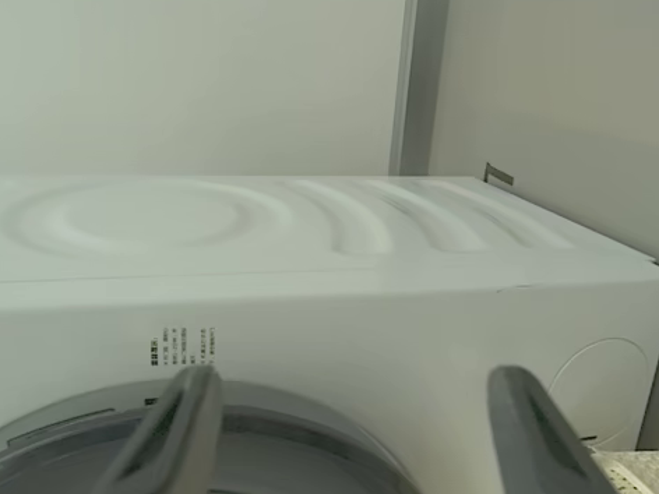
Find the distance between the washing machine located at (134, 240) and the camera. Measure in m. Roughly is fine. 0.61 m.
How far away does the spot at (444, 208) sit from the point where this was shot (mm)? The depth is 785 mm.
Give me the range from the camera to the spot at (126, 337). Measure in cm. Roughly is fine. Maybe 48 cm.
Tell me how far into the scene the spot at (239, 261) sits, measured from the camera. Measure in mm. Somewhere near 564 mm.
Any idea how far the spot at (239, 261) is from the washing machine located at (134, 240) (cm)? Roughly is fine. Roughly 11 cm.
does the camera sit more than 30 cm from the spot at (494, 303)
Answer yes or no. Yes
